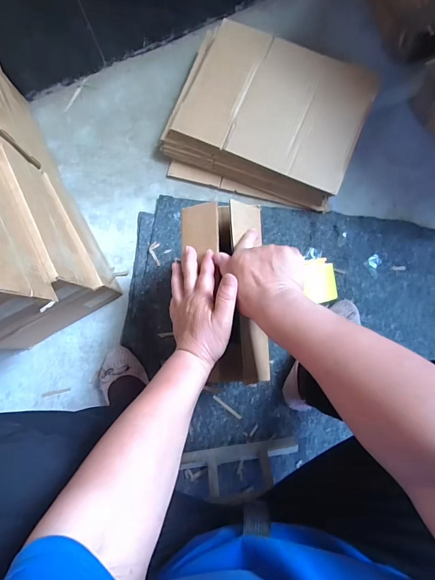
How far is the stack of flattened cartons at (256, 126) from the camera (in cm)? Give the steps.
Edges: (184, 83), (354, 149)
Physical size ≈ 40.8 cm
Size in pixels = √((354 − 184)² + (149 − 83)²) = 182 px
Focal length ≈ 330 px
Distance from the camera = focal length × physical size / size in pixels = 330 × 40.8 / 182 = 74.0 cm
